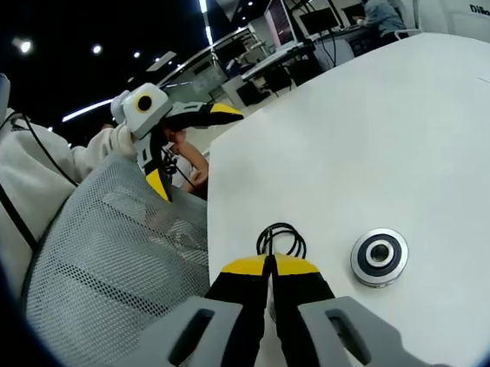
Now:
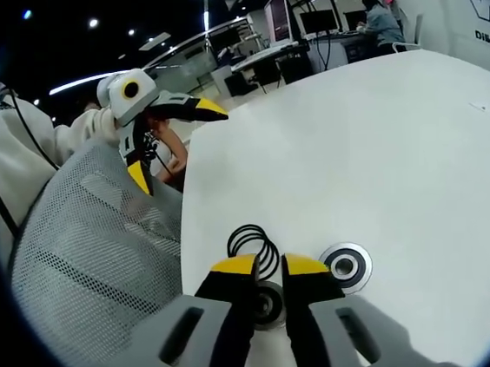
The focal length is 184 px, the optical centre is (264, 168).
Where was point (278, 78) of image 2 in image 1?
[289, 83]
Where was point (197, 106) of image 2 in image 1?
[211, 110]
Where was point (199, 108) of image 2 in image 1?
[213, 112]
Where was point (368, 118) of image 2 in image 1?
[383, 105]
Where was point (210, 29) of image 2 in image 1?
[214, 42]
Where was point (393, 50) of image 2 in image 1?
[396, 38]
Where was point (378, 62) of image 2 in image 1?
[383, 51]
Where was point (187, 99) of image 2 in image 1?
[200, 106]
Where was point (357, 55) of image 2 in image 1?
[362, 48]
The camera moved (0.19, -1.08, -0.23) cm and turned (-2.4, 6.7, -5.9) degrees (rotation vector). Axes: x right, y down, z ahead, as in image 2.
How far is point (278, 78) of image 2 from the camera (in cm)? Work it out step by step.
In image 1: (289, 83)
Lens distortion: too large to triangulate
Depth ≈ 307.6 cm
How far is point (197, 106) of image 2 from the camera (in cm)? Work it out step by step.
In image 1: (211, 110)
Lens distortion: too large to triangulate
Depth ≈ 22.4 cm
